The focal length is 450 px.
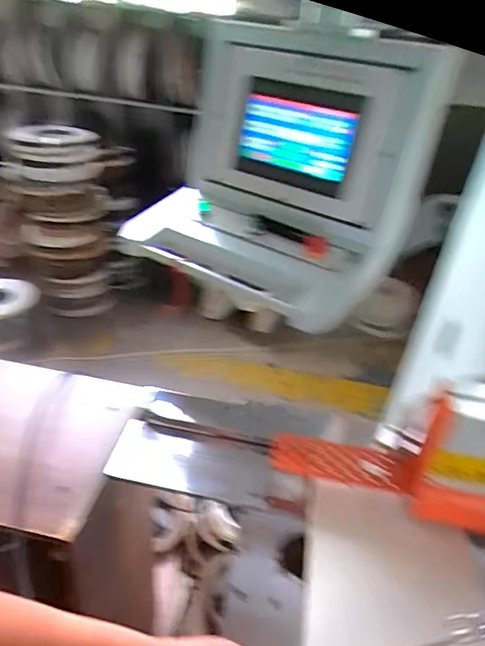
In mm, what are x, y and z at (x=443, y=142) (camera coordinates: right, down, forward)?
(1074, -962, 2414)

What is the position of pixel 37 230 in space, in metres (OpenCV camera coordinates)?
(-1.140, -0.516, 2.517)

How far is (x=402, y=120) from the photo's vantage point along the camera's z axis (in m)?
0.816

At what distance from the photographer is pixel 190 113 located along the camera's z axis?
7.530ft

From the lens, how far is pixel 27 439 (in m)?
0.827

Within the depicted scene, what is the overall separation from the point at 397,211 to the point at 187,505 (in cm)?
112.9

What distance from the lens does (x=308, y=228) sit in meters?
0.927

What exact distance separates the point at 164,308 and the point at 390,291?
4.607ft

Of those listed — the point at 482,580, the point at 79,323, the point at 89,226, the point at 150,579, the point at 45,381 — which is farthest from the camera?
the point at 79,323

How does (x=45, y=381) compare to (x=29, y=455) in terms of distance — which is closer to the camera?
(x=29, y=455)

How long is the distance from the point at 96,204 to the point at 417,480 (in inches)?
80.42

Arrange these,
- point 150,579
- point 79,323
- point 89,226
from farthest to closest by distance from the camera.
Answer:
point 79,323 > point 89,226 > point 150,579

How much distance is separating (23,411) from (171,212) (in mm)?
524

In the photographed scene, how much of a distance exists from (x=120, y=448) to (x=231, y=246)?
1.448 feet

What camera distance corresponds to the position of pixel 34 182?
2309 millimetres

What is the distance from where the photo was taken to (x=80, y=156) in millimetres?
2313

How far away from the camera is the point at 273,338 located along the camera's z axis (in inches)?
105.02

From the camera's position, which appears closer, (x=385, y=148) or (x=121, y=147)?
(x=385, y=148)

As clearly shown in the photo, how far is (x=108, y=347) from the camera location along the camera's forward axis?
251.9cm

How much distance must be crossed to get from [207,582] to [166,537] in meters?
0.197

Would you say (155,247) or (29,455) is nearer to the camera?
(29,455)

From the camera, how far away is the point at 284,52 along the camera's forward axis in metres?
0.928

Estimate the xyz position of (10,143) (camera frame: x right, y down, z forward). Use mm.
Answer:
(-1208, -938, 2362)
